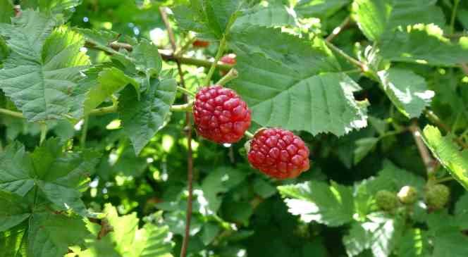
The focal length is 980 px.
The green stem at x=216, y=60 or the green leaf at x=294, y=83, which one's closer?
The green stem
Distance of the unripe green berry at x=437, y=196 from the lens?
44.6 centimetres
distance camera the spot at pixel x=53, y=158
33.4 centimetres
